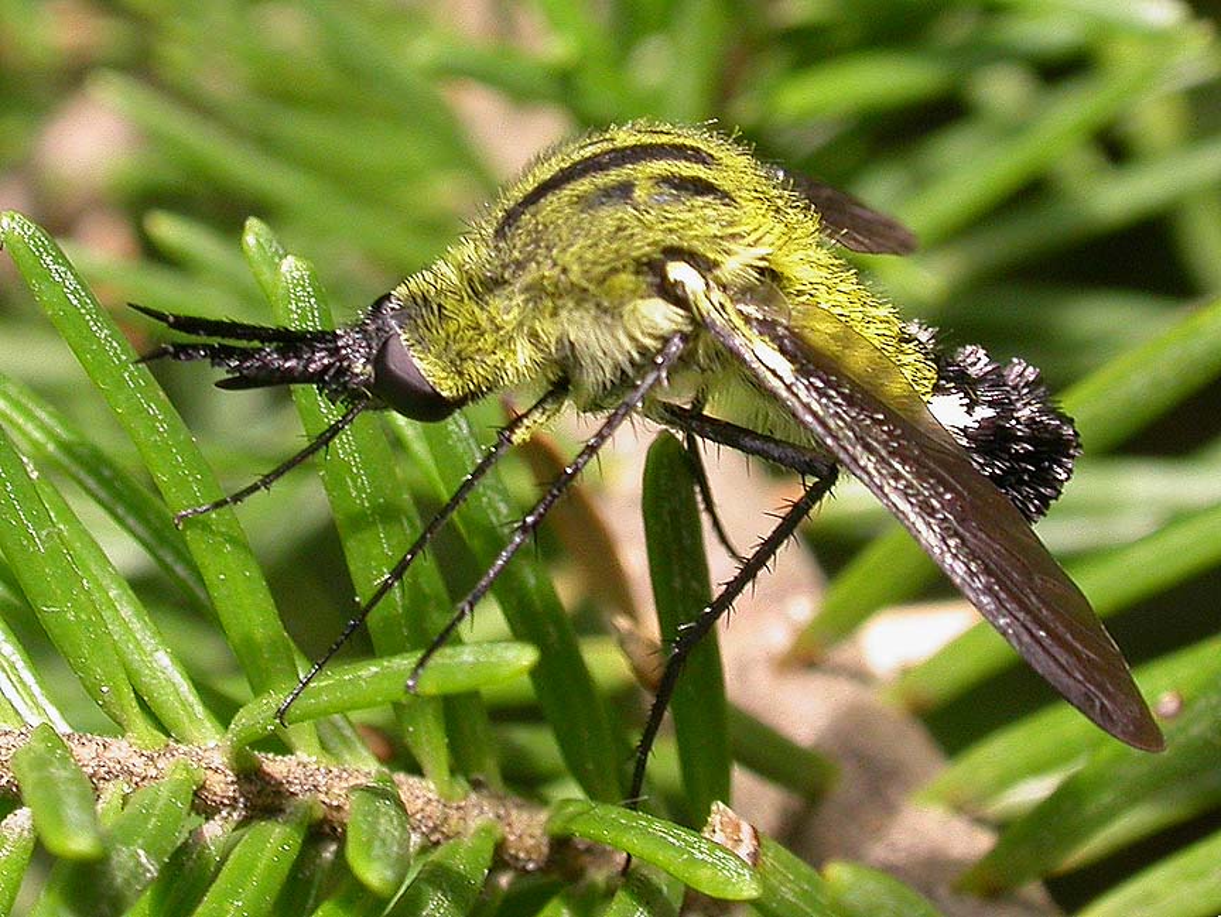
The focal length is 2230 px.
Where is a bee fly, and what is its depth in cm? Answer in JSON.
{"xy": [717, 363], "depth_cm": 3.8}
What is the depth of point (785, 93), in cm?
4.3
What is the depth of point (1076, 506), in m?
0.040
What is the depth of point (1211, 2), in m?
0.049
